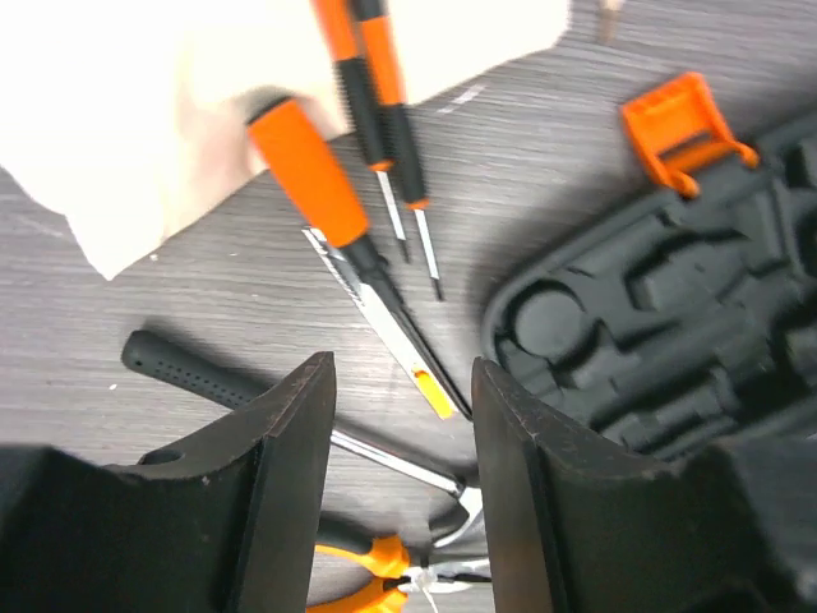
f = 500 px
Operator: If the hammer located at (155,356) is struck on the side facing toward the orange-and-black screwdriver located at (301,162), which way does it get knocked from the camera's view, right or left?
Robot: left
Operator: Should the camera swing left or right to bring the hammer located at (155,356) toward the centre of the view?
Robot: left
